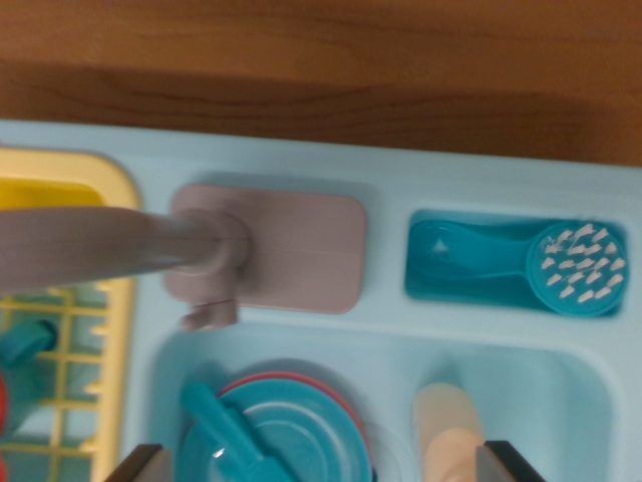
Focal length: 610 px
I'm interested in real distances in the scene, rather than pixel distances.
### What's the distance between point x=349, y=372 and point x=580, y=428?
4.5 inches.

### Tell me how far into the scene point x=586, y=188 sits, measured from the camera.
10.3 inches.

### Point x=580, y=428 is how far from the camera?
11.6 inches.

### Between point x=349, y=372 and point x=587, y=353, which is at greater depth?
Point x=349, y=372.

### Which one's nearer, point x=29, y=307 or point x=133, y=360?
Point x=133, y=360.

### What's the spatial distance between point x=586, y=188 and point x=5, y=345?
10.6 inches.

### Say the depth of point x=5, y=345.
11.3 inches.

